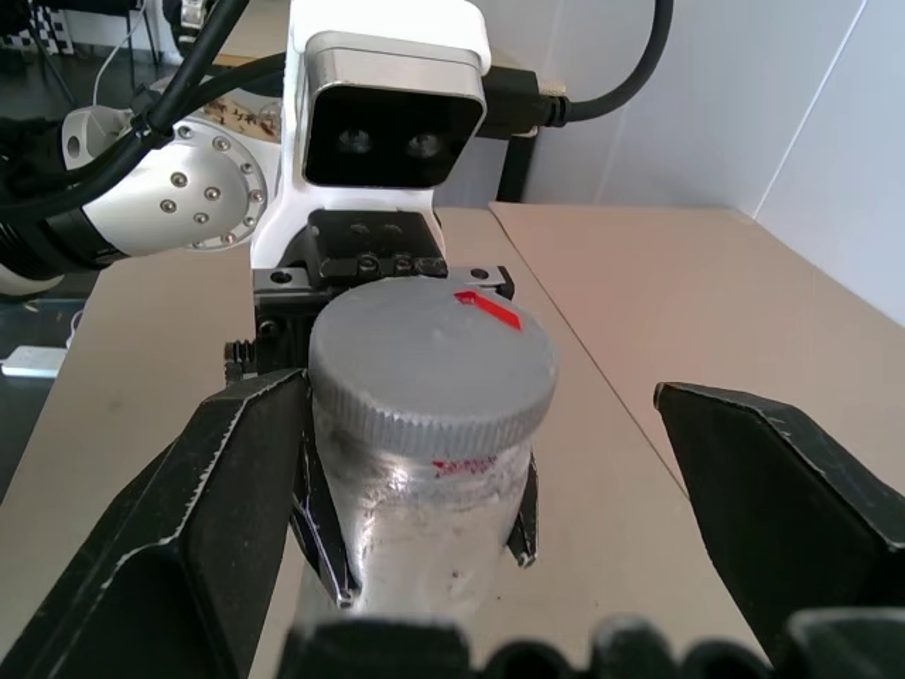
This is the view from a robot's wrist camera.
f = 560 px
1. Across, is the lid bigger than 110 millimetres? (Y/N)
N
